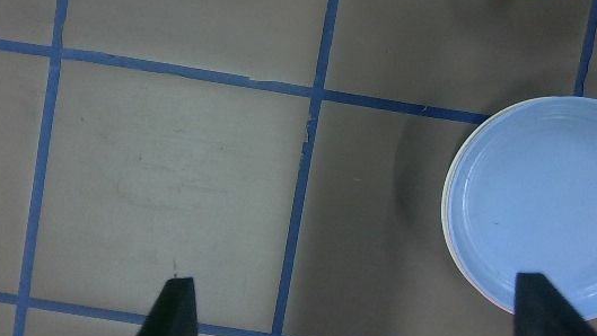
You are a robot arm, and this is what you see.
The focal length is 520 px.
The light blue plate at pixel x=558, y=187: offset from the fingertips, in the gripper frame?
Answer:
Right: 21.7 cm / down: 6.2 cm / forward: 32.8 cm
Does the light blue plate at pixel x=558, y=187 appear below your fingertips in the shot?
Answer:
No
